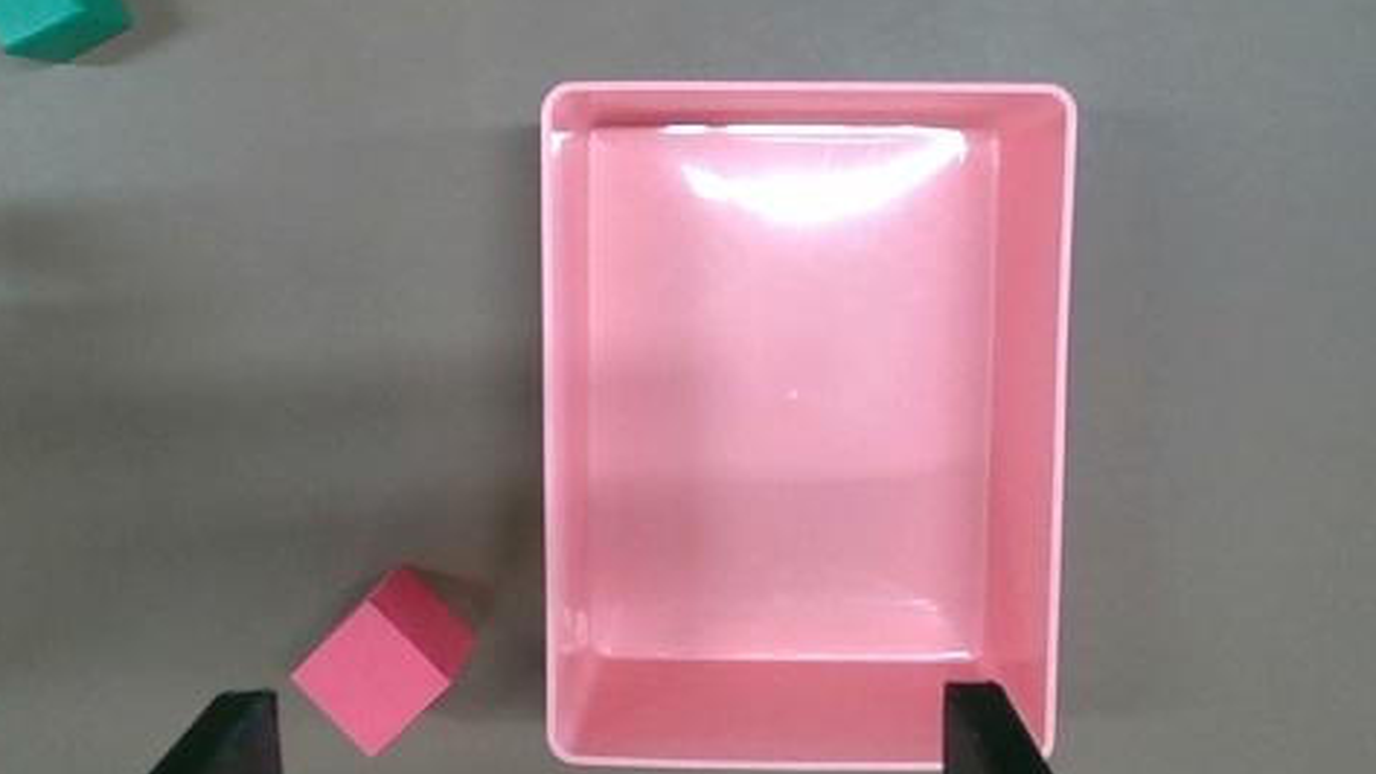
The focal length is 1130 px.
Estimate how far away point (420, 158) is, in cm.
61.2
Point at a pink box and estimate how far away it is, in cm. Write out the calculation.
Location: (400, 647)
Edge pixels: (331, 718), (444, 605)
Size in the image = √((444 − 331)² + (718 − 605)²) = 160 px
True size ≈ 8.0 cm
Depth = focal length × true size ÷ size in the image = 1130 × 8.0 ÷ 160 = 56.5 cm
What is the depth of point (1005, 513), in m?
0.58
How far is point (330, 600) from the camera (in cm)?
63.6
